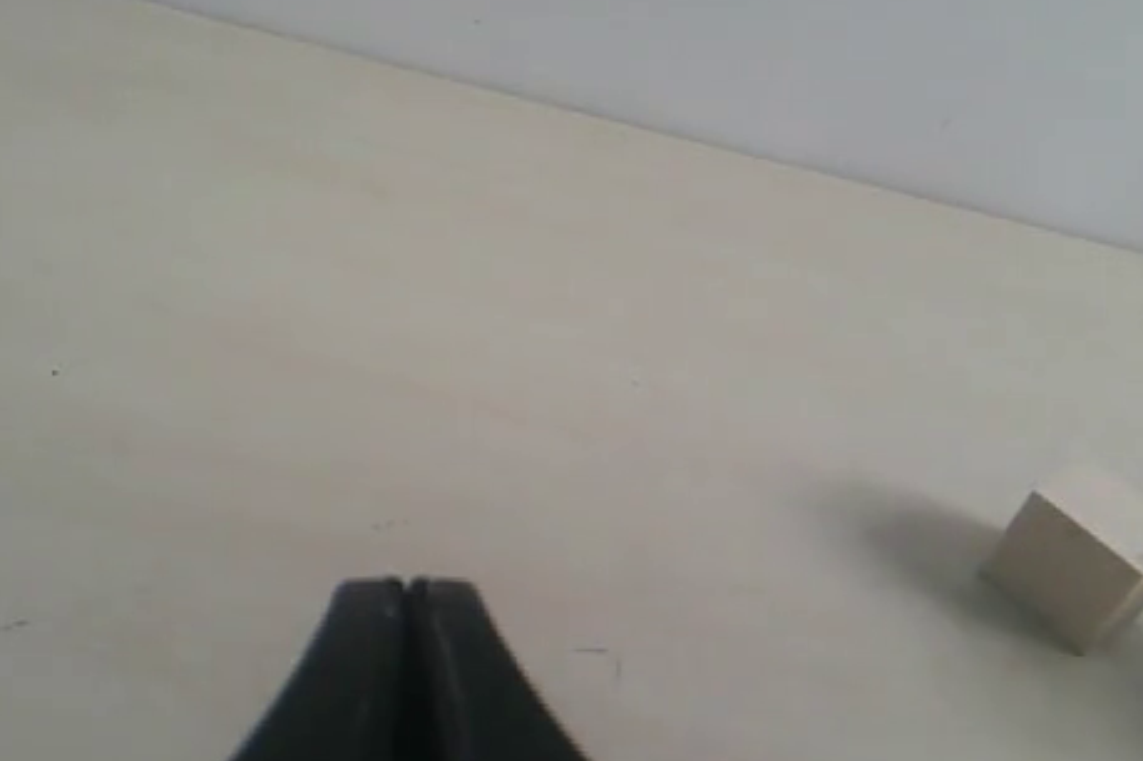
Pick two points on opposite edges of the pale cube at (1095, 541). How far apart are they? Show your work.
Actual size ≈ 5.3 cm
Opposite edges: (1034, 615), (1136, 493)
Size in the image = sqrt((1136 - 1034)^2 + (615 - 493)^2) = 159 px
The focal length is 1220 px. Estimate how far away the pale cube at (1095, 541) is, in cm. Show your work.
Distance from the camera = focal length * actual size / size in the image = 1220 * 5.3 / 159 = 40.7 cm
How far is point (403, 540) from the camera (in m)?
0.382
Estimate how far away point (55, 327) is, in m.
0.435
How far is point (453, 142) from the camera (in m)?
0.613
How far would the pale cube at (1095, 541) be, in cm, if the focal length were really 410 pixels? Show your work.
Distance from the camera = focal length * actual size / size in the image = 410 * 5.3 / 159 = 13.7 cm
